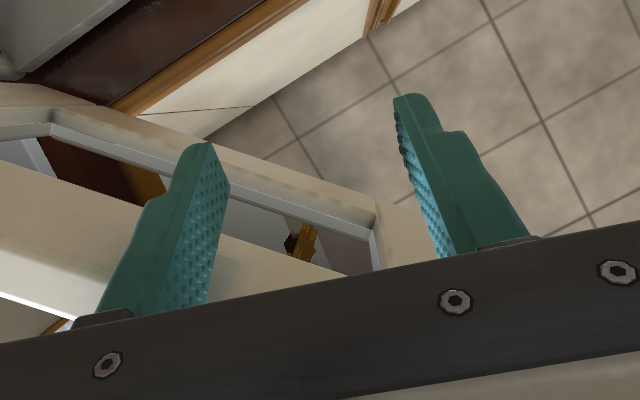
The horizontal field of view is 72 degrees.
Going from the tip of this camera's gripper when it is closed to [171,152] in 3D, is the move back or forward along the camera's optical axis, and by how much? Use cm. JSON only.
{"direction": "forward", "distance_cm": 15.9}

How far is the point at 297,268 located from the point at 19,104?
0.23 m

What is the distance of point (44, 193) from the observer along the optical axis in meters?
0.17

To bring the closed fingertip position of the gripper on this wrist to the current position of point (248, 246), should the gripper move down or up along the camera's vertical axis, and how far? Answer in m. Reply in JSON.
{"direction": "down", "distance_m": 0.038}

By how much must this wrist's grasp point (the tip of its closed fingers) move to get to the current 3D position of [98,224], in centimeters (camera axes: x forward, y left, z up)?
(0.5, 7.4, -2.8)

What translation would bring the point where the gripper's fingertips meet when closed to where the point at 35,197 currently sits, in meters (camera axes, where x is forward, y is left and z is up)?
(0.009, 0.099, -0.018)

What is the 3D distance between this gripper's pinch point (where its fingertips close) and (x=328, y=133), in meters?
1.12

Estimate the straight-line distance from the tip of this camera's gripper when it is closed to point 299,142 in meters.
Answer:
1.13

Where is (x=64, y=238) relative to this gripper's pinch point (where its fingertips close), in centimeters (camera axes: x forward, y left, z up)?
(-1.2, 7.6, -3.1)

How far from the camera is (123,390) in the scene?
60mm

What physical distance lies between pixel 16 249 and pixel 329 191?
0.23m

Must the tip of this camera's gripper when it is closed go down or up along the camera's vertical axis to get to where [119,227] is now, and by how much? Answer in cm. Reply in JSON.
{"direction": "down", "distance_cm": 2.9}

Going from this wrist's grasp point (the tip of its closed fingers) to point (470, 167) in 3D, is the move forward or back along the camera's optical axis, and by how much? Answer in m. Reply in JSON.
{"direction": "back", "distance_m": 0.049}

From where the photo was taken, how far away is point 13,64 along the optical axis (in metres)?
0.35

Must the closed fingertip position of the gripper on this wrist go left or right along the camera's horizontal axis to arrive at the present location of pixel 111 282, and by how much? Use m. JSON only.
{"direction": "left", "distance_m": 0.043}

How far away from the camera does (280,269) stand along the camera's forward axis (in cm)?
17.0

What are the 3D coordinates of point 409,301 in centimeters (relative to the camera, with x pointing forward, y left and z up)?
(6.1, -1.2, -1.4)

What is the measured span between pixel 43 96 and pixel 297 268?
266 millimetres

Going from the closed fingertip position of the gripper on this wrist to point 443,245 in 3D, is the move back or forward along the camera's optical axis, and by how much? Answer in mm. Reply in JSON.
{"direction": "back", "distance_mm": 53}

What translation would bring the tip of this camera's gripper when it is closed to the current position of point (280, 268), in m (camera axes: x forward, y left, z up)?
(0.019, 0.011, -0.045)
